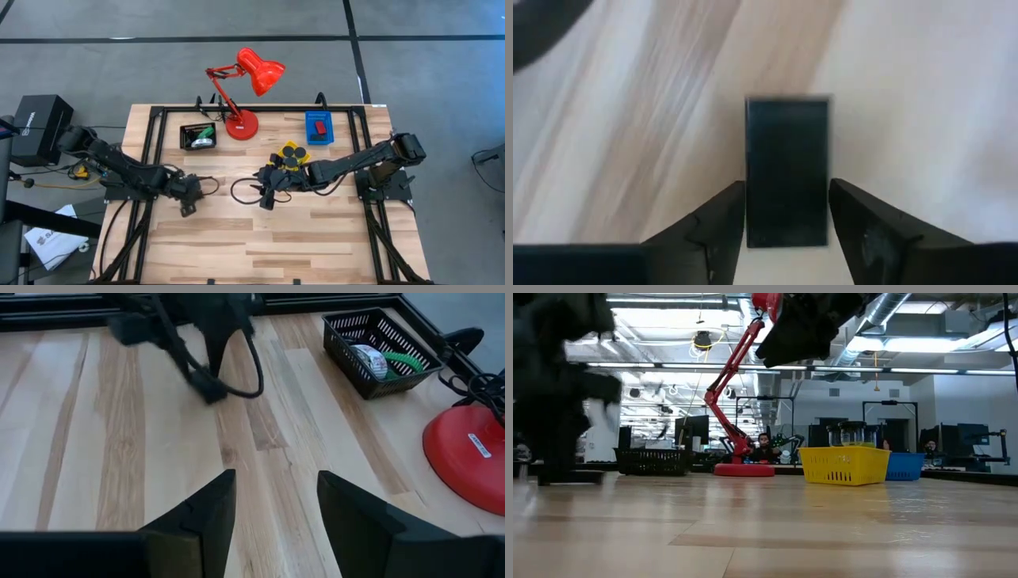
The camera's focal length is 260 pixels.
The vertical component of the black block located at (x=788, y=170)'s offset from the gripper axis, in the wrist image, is 1.0 centimetres up.
